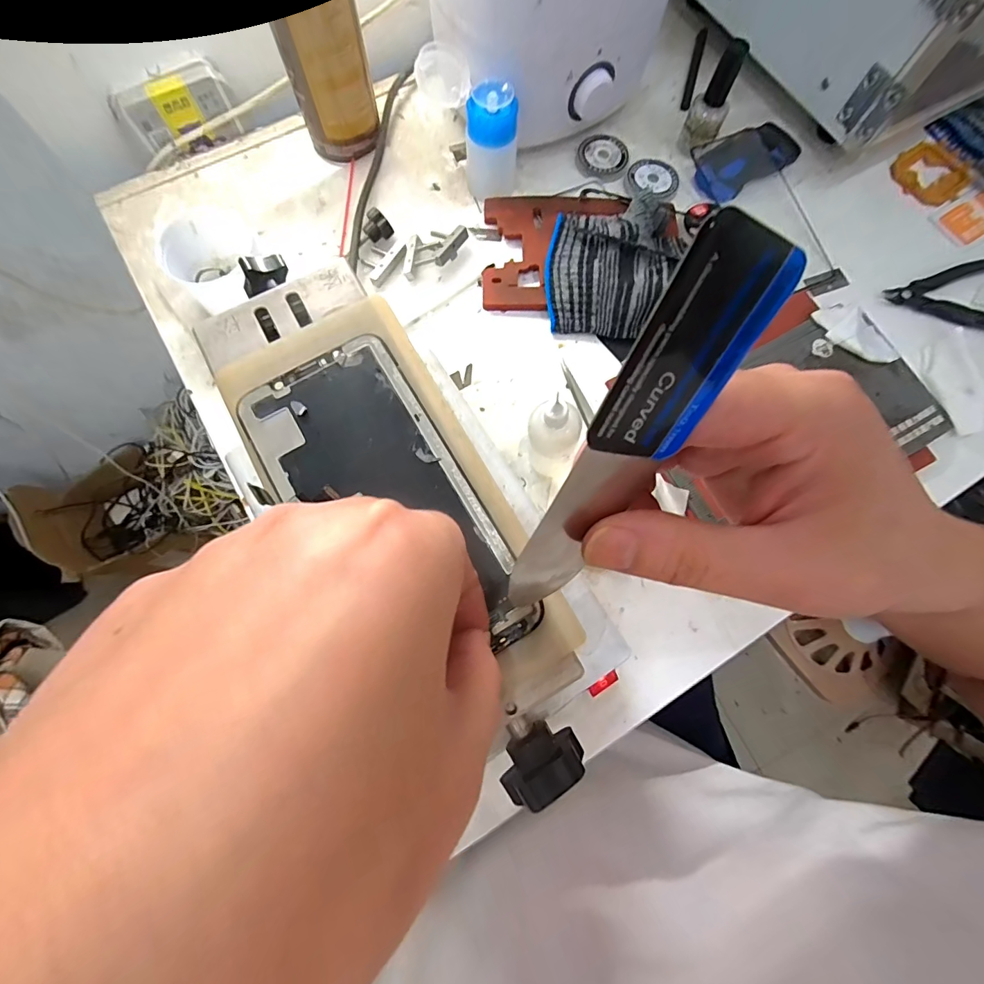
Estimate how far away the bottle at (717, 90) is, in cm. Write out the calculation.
Edge pixels: (740, 38), (689, 153)
Actual size: about 10.8 cm
Size in the image = sqrt((740 - 689)^2 + (153 - 38)^2) = 126 px
Focal length: about 440 px
Depth = focal length * actual size / size in the image = 440 * 10.8 / 126 = 37.7 cm
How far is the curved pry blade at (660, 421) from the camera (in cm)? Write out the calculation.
Edge pixels: (770, 227), (516, 606)
Actual size: about 12.3 cm
Size in the image = sqrt((770 - 516)^2 + (606 - 227)^2) = 456 px
Depth = focal length * actual size / size in the image = 440 * 12.3 / 456 = 11.9 cm
